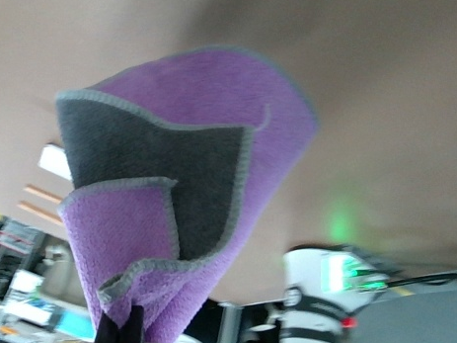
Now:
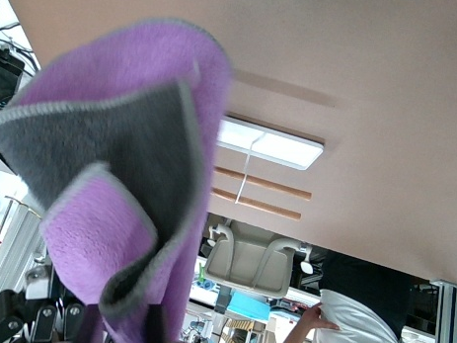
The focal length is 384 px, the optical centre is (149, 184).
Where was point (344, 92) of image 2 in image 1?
hidden
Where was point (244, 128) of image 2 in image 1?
hidden
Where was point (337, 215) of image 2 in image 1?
hidden
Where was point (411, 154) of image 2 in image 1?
hidden
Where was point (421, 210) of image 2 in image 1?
hidden
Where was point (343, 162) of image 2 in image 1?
hidden
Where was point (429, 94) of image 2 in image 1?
hidden
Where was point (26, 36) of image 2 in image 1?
out of view
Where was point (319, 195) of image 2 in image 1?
hidden
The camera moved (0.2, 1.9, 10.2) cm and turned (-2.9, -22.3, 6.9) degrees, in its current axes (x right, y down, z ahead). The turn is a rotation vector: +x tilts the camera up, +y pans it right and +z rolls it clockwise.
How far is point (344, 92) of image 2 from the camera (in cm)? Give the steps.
Match in image 1: hidden, so can't triangulate
Estimated depth ≈ 52.5 cm
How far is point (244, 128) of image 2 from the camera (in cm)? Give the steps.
Match in image 1: hidden, so can't triangulate
Estimated depth ≈ 67.9 cm
